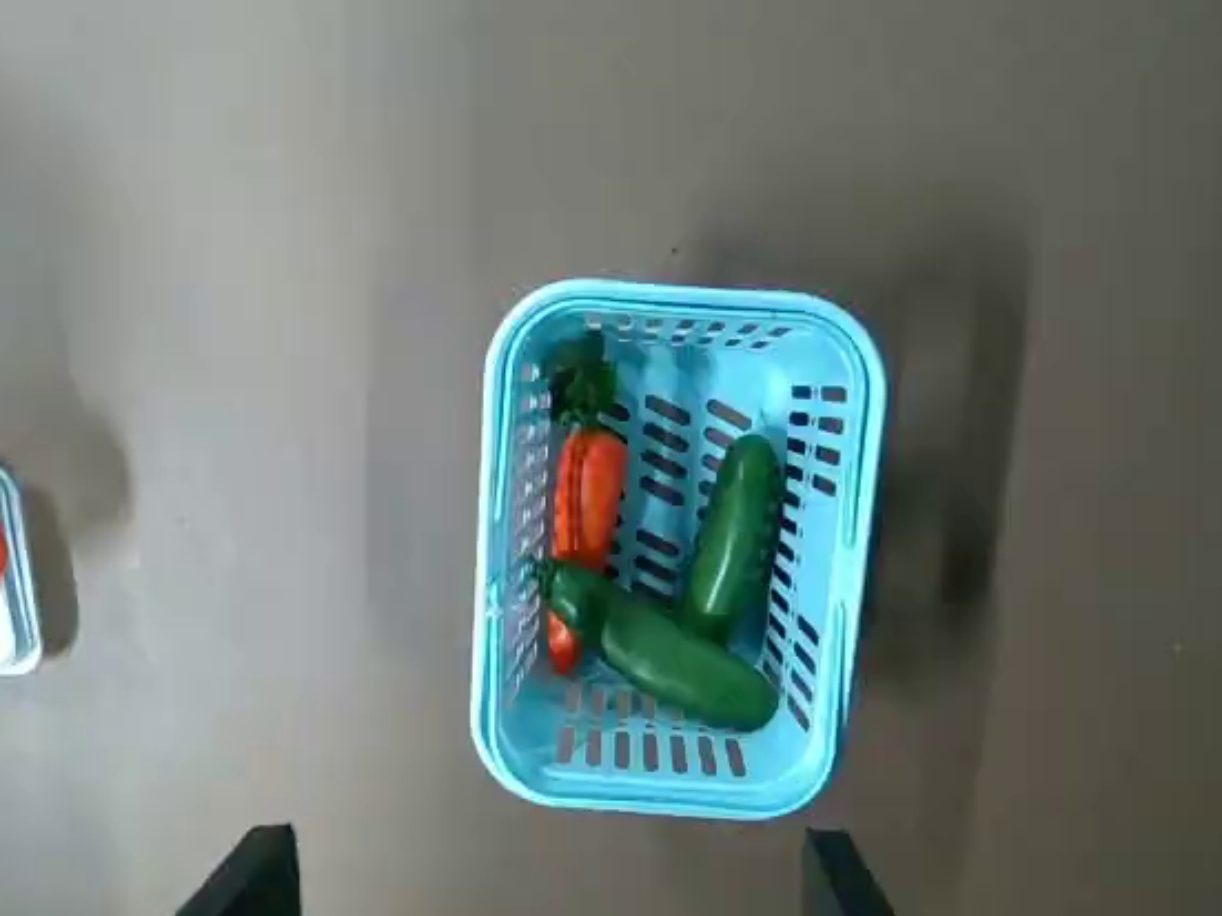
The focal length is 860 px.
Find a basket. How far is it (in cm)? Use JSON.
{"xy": [717, 364], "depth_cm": 56.6}
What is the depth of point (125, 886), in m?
0.648
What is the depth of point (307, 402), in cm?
57.8
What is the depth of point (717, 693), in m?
0.524
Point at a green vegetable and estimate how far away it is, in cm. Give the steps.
Pixel: (673, 664)
Endpoints: (540, 578), (766, 722)
Size in pixels = √((766 − 540)² + (722 − 578)²) = 268 px
Physical size ≈ 16.5 cm
Distance from the camera = focal length × physical size ÷ size in pixels = 860 × 16.5 ÷ 268 = 52.9 cm
